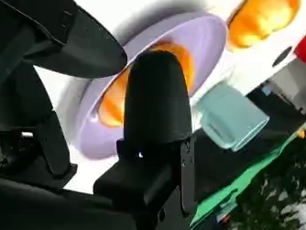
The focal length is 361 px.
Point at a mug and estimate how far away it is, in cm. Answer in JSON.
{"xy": [233, 116], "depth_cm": 56.0}
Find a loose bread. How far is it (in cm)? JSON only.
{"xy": [264, 9], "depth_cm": 39.3}
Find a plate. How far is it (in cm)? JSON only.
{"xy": [202, 44], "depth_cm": 38.3}
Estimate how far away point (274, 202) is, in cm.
414.6
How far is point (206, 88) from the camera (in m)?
0.555
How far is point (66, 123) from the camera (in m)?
0.338
